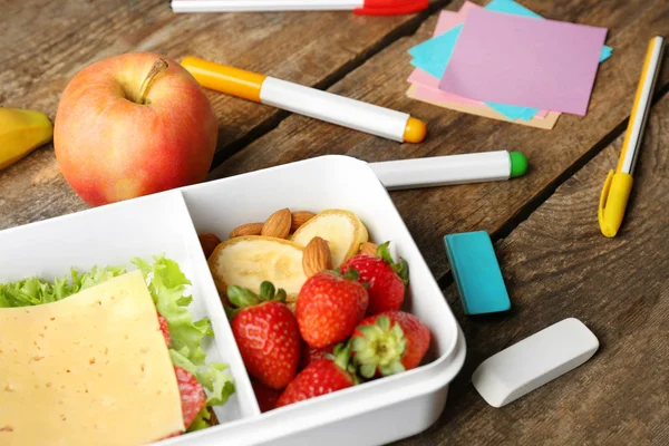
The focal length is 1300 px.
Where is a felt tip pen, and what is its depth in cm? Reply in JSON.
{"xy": [308, 102], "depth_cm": 65.7}
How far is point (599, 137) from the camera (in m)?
0.66
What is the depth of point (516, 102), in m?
0.68
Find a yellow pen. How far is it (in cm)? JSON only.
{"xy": [629, 145], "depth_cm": 63.8}
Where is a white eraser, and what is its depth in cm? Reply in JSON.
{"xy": [534, 361], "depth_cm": 54.1}
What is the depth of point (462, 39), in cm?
71.4
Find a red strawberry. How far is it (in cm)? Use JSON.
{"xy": [265, 335], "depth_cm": 50.4}
